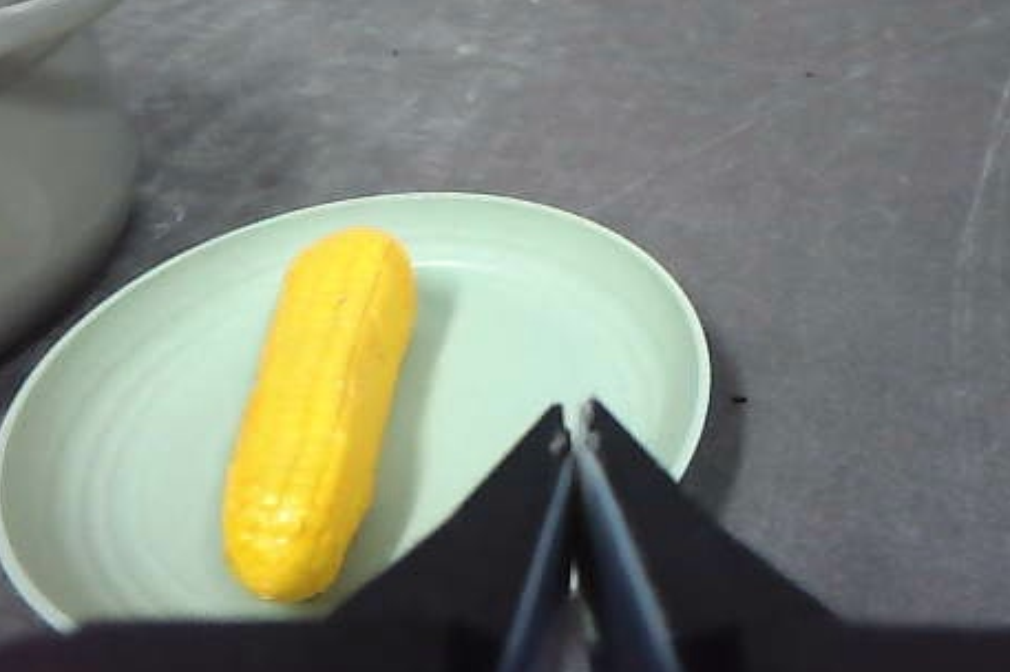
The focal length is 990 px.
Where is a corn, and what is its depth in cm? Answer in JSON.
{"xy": [301, 471], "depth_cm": 24.5}
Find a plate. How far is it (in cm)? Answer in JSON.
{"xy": [542, 310], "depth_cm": 34.0}
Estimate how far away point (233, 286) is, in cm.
35.0
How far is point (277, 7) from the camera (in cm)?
62.7
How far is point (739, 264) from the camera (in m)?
0.371
